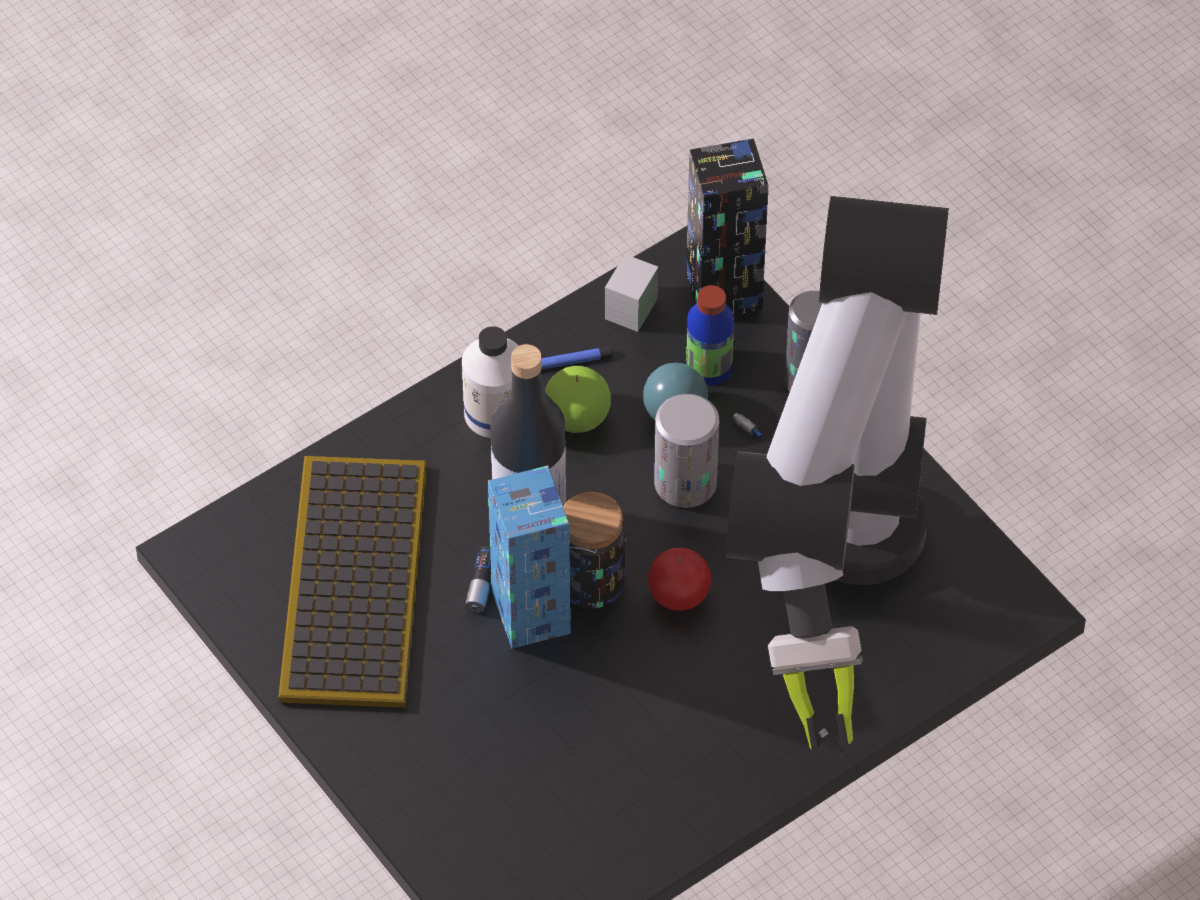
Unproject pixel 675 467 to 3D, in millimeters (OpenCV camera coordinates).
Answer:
(79, 18, 4527)

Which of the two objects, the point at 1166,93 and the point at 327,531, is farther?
the point at 1166,93

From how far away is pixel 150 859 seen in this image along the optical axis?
5.303 meters

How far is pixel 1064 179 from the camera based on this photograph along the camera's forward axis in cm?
591.0

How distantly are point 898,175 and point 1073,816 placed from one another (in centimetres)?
102.0

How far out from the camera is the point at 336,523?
455.7 cm

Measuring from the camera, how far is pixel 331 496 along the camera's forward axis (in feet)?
15.016

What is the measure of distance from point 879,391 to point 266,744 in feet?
4.488

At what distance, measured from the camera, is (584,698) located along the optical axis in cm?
445.4

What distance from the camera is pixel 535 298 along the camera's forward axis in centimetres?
579.4

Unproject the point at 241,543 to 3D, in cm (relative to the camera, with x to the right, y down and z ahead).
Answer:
(-37.6, 9.8, 456.3)

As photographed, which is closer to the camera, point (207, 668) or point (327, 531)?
point (327, 531)

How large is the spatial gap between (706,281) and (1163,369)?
1.228m

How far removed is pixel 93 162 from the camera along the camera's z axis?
5.927 metres

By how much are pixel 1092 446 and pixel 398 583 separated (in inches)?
56.23

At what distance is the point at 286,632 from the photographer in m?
4.484

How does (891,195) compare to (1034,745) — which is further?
(891,195)
